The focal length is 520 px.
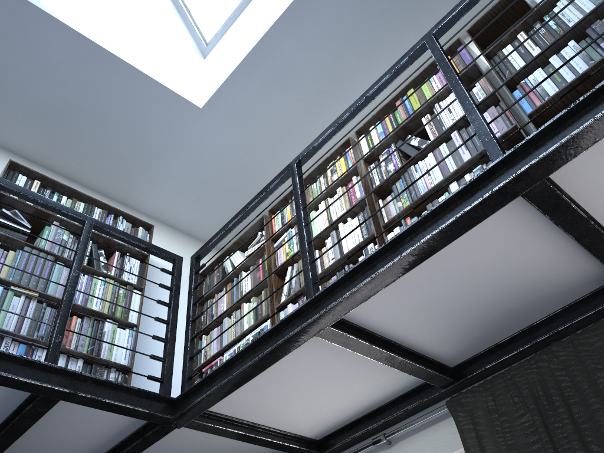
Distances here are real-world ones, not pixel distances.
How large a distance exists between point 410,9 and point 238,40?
120cm

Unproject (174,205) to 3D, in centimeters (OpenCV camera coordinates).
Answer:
(-103, 0, 425)

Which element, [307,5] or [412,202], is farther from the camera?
[307,5]

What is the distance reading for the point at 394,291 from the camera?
1.90 m

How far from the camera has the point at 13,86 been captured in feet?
11.1

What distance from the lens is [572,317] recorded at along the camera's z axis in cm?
207

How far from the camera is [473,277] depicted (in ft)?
6.20

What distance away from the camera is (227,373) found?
84.8 inches

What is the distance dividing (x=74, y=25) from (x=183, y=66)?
816 millimetres

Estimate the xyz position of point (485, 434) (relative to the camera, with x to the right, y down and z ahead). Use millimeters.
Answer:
(724, 902, 2060)

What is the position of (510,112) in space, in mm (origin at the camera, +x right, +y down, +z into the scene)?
(984, -437, 2466)

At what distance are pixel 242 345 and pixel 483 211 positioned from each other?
2.22 m

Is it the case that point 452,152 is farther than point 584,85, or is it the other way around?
point 584,85

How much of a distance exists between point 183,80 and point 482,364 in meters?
2.67

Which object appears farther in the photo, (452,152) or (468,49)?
(468,49)

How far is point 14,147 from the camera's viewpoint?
371 cm

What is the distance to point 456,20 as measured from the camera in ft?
6.76

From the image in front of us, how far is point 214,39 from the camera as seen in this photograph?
4.05 metres

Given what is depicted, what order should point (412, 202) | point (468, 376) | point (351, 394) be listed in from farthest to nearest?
1. point (412, 202)
2. point (351, 394)
3. point (468, 376)

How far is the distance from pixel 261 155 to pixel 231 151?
0.75 feet

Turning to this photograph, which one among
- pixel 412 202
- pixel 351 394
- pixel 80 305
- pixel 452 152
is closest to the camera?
pixel 452 152

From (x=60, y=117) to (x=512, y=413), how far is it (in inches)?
128

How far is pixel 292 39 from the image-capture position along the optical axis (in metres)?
3.35
